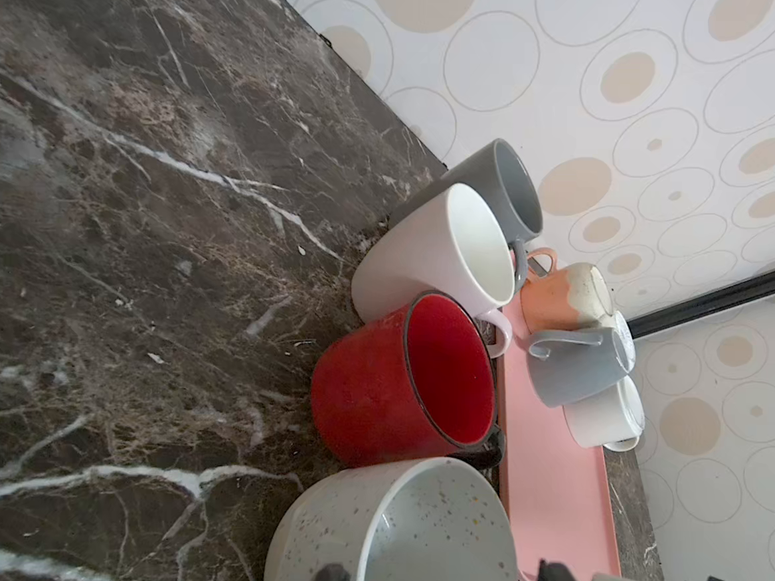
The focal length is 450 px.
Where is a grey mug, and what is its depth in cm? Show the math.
Location: (579, 363)
Opposite edges: (529, 372), (628, 353)
Span in pixels = sqrt((628 - 529)^2 + (372 - 353)^2) = 101 px
Actual span ≈ 11.5 cm
Depth = focal length * actual span / span in pixels = 450 * 11.5 / 101 = 51.2 cm
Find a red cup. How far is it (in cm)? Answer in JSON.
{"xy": [402, 380], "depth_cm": 22.4}
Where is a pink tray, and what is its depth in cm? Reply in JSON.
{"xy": [552, 471], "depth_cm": 51.4}
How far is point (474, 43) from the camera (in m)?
0.463
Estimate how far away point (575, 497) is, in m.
0.543
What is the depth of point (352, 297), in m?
0.329
